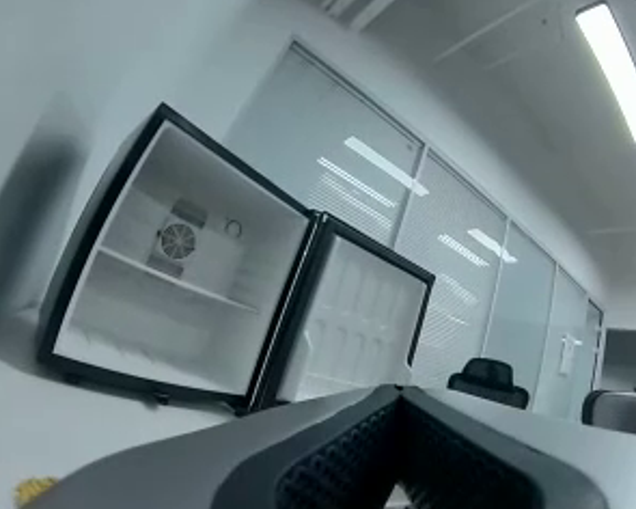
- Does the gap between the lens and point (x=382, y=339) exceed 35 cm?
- Yes.
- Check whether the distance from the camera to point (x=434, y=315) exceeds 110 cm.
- Yes.
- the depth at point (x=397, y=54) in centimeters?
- 202.5 cm.
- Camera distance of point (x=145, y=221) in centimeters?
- 73.0 cm.
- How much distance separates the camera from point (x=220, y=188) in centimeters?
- 74.8 cm.
